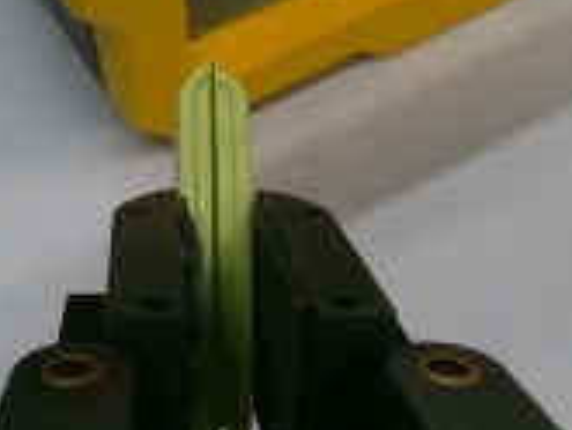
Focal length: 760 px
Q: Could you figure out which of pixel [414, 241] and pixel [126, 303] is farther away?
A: pixel [414, 241]
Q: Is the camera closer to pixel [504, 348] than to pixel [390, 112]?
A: yes
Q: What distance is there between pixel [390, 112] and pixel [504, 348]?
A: 2.8 inches
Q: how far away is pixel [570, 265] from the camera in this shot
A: 7.5 inches
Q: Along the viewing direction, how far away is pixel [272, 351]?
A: 3.6 inches
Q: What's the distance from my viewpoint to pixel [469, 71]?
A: 8.8 inches
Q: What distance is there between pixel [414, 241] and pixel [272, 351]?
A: 4.2 inches
